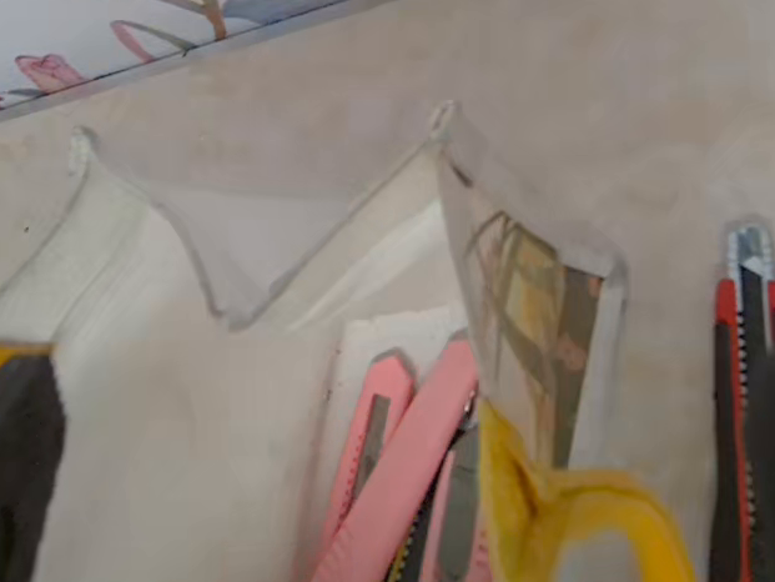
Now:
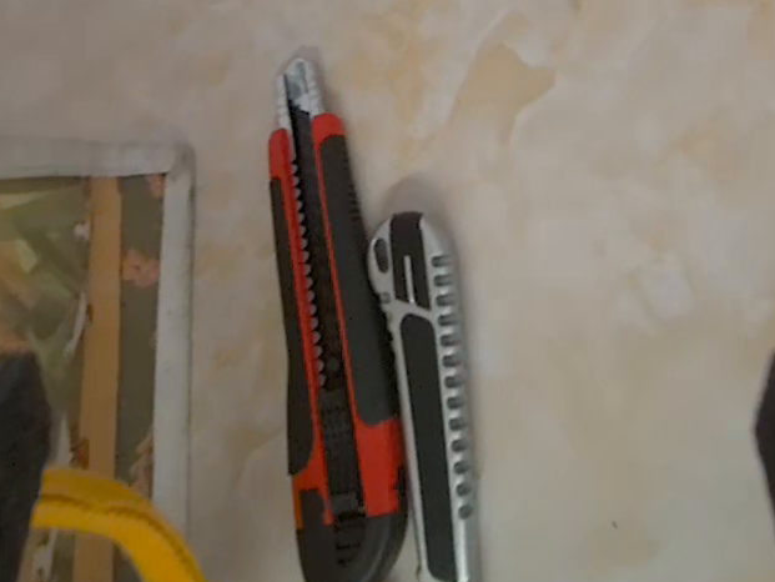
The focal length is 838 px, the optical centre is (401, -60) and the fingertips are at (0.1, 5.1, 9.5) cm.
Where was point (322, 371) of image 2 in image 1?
[753, 513]
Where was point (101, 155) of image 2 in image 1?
[558, 243]
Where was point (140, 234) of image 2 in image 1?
[575, 323]
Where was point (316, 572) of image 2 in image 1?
out of view
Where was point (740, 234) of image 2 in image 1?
out of view
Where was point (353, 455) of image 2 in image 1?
out of view
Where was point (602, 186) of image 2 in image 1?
out of view
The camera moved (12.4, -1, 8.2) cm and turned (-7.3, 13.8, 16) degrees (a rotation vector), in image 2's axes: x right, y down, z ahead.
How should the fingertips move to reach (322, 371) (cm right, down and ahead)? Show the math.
Match in image 1: (753, 513)
Lens distortion: small
Corrected for the turn = (753, 513) rotated by (7.3, -13.8, -16) degrees = (628, 257)
Disparity in x = 628 - 322 = 306 px
Pixels from centre = 628 - 401 = 227 px
Depth = (focal length * move right - pixels from centre * move ahead) / disparity = (838 * 12.4 - 227 * 8.2) / 306 = (10391.2 - 1861.4) / 306 = 8529.8 / 306 = 27.9 cm
Right of the camera: about -2.6 cm
Down from the camera: about 13.4 cm
Offset = (right, down, depth) - fingertips = (-2.6, 13.4, 27.9) - (0.1, 5.1, 9.5) = (-2.7, 8.3, 18.4) cm
Between the fingers? no
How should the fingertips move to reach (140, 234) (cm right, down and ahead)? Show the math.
Match in image 1: (575, 323)
Lens distortion: small
Corrected for the turn = (575, 323) rotated by (7.3, -13.8, -16) degrees = (447, 161)
Disparity in x = 447 - 140 = 307 px
Pixels from centre = 447 - 401 = 46 px
Depth = (focal length * move right - pixels from centre * move ahead) / disparity = (838 * 12.4 - 46 * 8.2) / 307 = (10391.2 - 377.2) / 307 = 10014 / 307 = 32.6 cm
Right of the camera: about -10.1 cm
Down from the camera: about 10.7 cm
Offset = (right, down, depth) - fingertips = (-10.1, 10.7, 32.6) - (0.1, 5.1, 9.5) = (-10.2, 5.6, 23.1) cm
Between the fingers? no
